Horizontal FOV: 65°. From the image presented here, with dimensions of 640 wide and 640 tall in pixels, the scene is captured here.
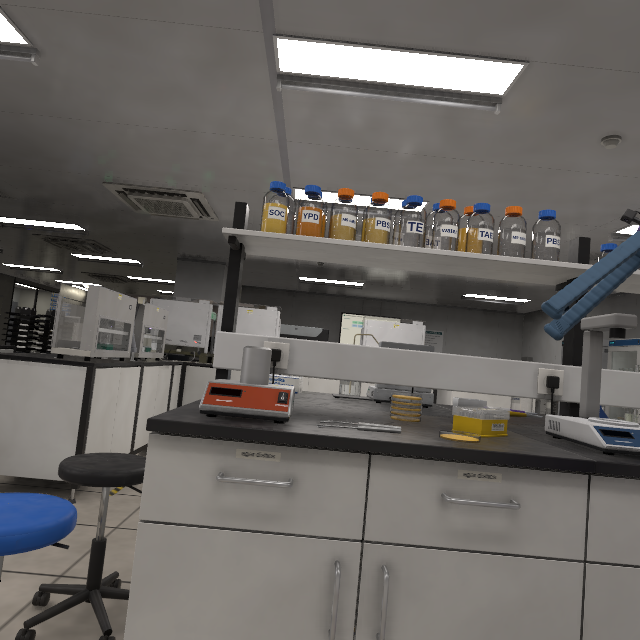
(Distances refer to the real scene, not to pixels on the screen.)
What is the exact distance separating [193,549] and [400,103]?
261.2 cm

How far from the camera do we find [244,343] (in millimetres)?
1617

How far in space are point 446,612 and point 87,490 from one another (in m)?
2.963

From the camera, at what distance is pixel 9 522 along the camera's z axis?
3.737 ft

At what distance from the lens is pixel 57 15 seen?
2.360m

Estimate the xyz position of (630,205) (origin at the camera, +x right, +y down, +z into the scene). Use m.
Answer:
(2.533, -0.934, 4.061)

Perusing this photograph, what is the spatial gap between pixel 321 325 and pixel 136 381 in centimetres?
729.1

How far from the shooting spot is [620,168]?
3.402 m

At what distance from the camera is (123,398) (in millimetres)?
3606

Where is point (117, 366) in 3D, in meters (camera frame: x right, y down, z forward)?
(-1.430, 0.328, 3.516)

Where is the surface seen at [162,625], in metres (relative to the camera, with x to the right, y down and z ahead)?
(-0.307, 0.596, 0.972)

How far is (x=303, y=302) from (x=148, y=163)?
6.987 metres

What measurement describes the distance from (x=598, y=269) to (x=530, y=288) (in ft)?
24.783

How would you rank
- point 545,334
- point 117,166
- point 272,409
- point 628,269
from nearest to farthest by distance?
point 272,409
point 628,269
point 117,166
point 545,334

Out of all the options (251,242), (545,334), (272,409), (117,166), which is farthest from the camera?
(545,334)

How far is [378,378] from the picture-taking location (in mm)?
1618

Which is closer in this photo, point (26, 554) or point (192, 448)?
point (192, 448)

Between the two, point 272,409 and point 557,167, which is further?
point 557,167

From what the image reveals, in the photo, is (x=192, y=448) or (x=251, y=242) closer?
(x=192, y=448)

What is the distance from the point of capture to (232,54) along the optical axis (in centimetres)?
253.3

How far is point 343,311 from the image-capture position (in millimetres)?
11020

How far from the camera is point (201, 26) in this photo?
233.7cm

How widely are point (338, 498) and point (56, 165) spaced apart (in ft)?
14.878
